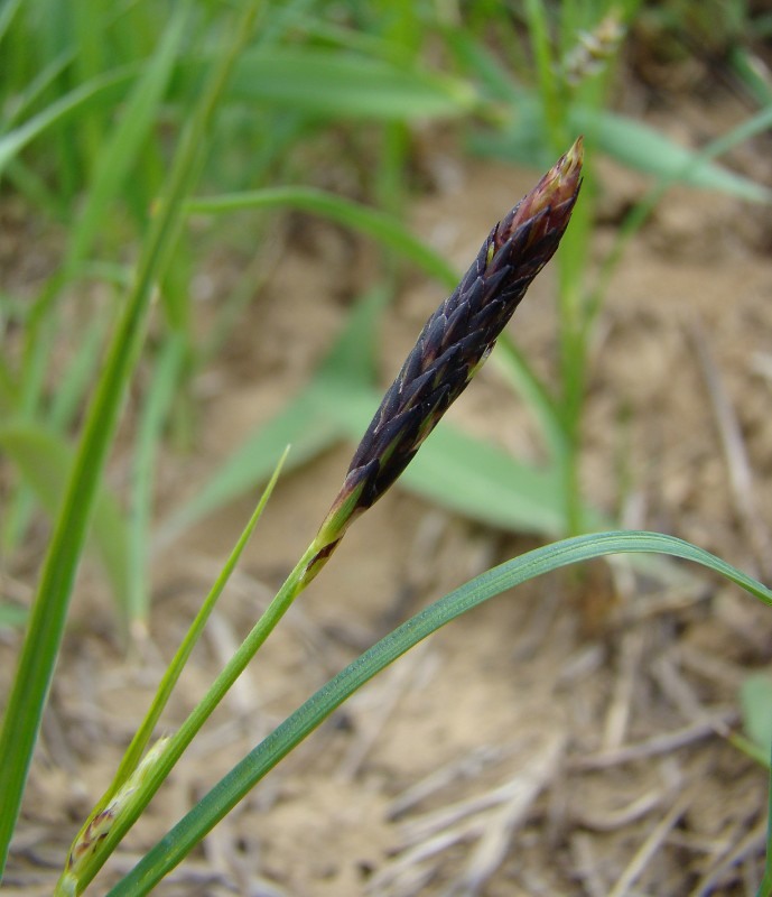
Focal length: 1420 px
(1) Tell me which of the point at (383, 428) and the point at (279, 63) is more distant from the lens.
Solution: The point at (279, 63).
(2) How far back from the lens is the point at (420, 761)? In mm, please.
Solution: About 108 mm.
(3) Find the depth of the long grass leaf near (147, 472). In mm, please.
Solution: About 119 mm.
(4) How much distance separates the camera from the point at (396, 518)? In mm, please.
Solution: About 128 mm.
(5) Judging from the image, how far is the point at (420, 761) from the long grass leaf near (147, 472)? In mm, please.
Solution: About 33 mm.
